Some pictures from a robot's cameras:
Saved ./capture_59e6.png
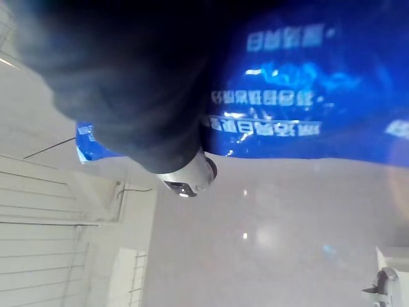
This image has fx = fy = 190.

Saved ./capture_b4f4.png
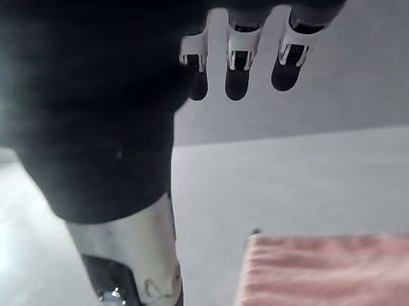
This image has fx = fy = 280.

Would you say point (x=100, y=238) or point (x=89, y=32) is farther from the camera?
point (x=100, y=238)
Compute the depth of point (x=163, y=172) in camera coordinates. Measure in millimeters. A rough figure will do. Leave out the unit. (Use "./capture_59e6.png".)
84
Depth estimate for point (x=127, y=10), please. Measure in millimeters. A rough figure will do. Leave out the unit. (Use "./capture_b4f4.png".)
45
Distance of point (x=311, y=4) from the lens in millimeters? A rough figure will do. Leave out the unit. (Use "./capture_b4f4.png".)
69
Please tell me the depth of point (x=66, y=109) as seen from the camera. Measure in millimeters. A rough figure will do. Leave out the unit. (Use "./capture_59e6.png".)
62
